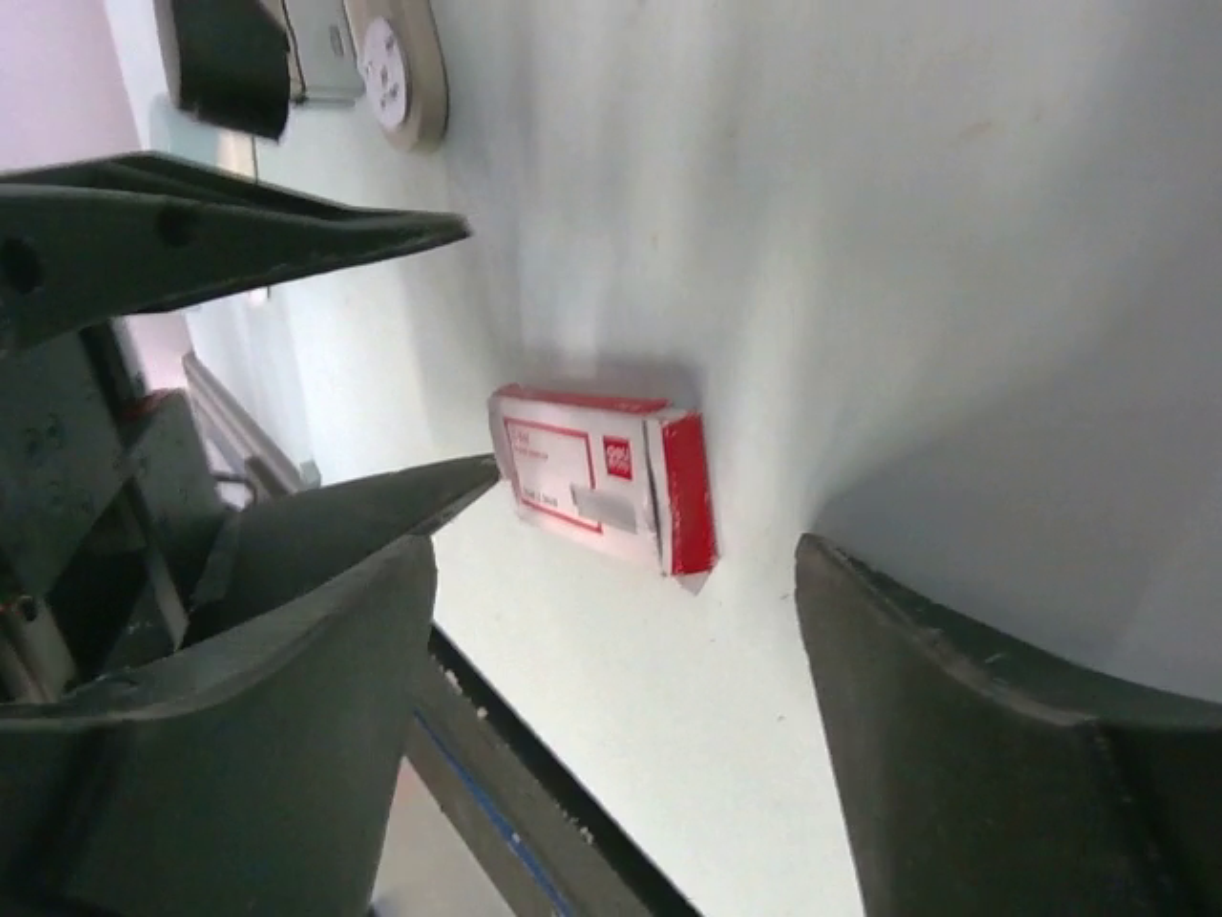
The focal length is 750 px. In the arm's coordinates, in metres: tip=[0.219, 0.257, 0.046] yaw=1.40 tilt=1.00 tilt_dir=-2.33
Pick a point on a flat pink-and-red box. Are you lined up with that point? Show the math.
Flat pink-and-red box: at (602, 486)
Where the gripper would land, going straight down: (689, 519)
Error right in the image ~ -0.026 m
Error up in the image ~ 0.000 m
Image right, in the arm's axes = (cos(yaw), sin(yaw)) = (cos(1.40), sin(1.40)) = (0.170, 0.985)
Image up, in the arm's axes = (-sin(yaw), cos(yaw)) = (-0.985, 0.170)
Move = error right * image right + error up * image up = -0.026 * (0.170, 0.985) + 0.000 * (-0.985, 0.170) = (-0.004, -0.026) m
Target = tip + move = (0.219, 0.257) + (-0.004, -0.026) = (0.215, 0.231) m
Distance to move = sqrt((-0.004)**2 + (-0.026)**2) = 0.026 m
Lined up (within 0.02 m)? 0.026 >= 0.02, so no
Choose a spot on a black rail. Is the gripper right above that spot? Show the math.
Black rail: at (514, 801)
Where the gripper would land, going straight down: (689, 519)
Error right in the image ~ -0.120 m
Error up in the image ~ -0.193 m
Image right, in the arm's axes = (cos(yaw), sin(yaw)) = (cos(1.40), sin(1.40)) = (0.170, 0.985)
Image up, in the arm's axes = (-sin(yaw), cos(yaw)) = (-0.985, 0.170)
Move = error right * image right + error up * image up = -0.120 * (0.170, 0.985) + (-0.193) * (-0.985, 0.170) = (0.170, -0.151) m
Target = tip + move = (0.219, 0.257) + (0.170, -0.151) = (0.389, 0.106) m
Distance to move = sqrt(0.170**2 + (-0.151)**2) = 0.227 m
Lined up (within 0.02 m)? 0.227 >= 0.02, so no
